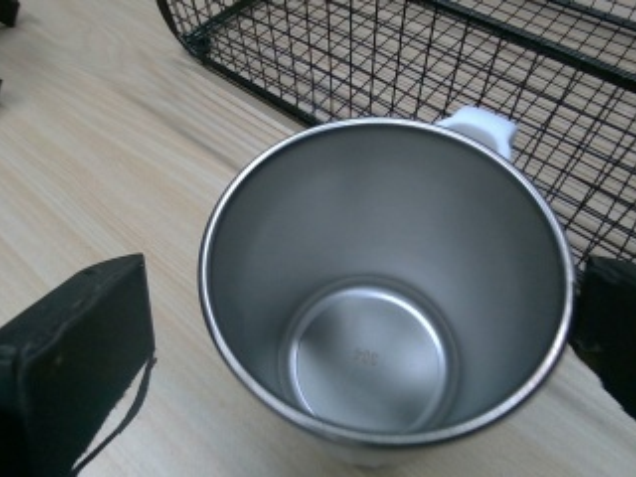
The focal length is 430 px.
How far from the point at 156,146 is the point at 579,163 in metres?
0.24

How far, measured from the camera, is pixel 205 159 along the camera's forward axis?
255mm

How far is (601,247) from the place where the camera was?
207mm

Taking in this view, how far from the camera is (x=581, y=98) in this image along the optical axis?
10.23 inches

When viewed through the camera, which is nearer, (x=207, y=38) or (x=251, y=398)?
(x=251, y=398)

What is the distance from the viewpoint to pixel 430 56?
0.944ft

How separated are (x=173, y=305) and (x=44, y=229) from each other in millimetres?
93

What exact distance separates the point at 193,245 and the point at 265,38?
0.565ft

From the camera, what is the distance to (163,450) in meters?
0.17

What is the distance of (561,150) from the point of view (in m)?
0.23

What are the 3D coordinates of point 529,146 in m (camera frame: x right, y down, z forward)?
(0.119, -0.052, 0.241)

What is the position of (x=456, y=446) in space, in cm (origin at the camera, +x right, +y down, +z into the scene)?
(5.4, 8.2, 16.8)

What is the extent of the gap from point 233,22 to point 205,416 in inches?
10.82

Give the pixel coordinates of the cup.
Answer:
(368, 299)

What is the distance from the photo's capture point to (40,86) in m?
0.30

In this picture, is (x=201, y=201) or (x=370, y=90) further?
(x=370, y=90)

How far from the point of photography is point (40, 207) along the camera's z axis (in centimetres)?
24.5
